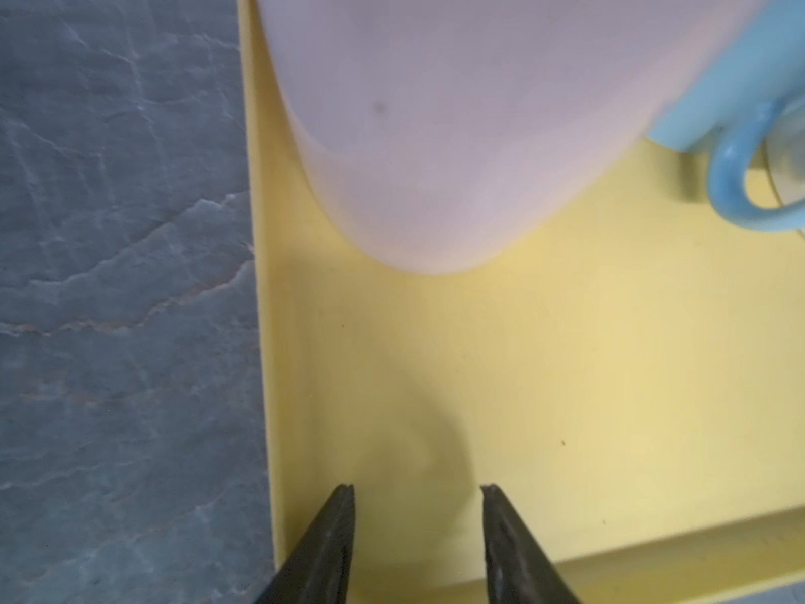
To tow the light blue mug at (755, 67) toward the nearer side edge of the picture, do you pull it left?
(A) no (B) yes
A
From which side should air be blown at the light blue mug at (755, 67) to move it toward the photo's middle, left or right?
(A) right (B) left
A
